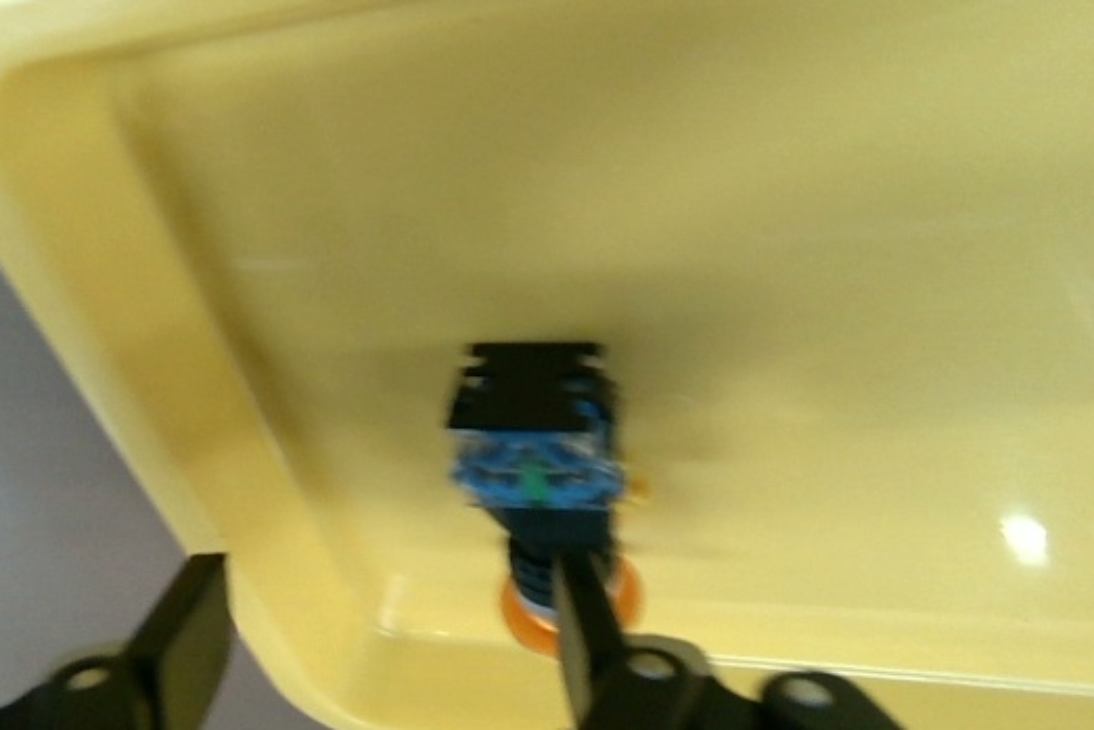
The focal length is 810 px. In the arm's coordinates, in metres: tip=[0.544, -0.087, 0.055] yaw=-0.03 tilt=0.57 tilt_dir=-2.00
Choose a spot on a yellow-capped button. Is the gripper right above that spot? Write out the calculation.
Yellow-capped button: pixel (538, 450)
Going straight down, the gripper lands at: (454, 390)
Error right in the picture ~ 0.025 m
Error up in the picture ~ 0.014 m (as if seen from straight overhead; perspective puts the point's pixel below the landing spot)
Picture right, in the arm's axes = (cos(yaw), sin(yaw)) = (cos(-0.03), sin(-0.03)) = (1.000, -0.030)
Picture up, in the arm's axes = (-sin(yaw), cos(yaw)) = (0.030, 1.000)
Move = error right * picture right + error up * picture up = 0.025 * (1.000, -0.030) + 0.014 * (0.030, 1.000) = (0.025, 0.013) m
Goal = tip + move = (0.544, -0.087) + (0.025, 0.013) = (0.569, -0.074) m
Length of the move = sqrt(0.025**2 + 0.013**2) = 0.028 m
Lined up (within 0.02 m)? 0.028 >= 0.02, so no
